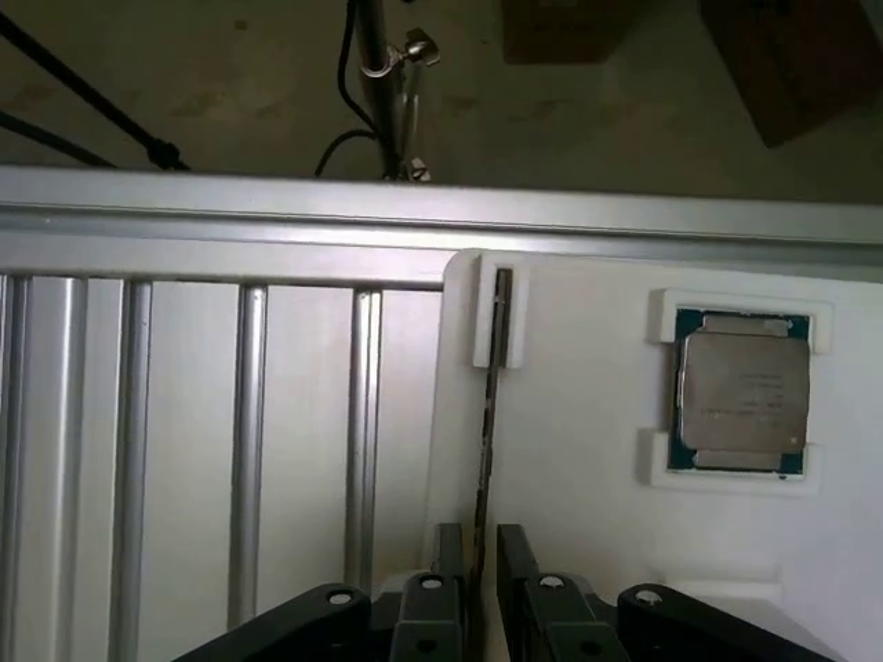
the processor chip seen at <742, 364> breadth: 4 cm.
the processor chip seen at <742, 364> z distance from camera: 17 cm.
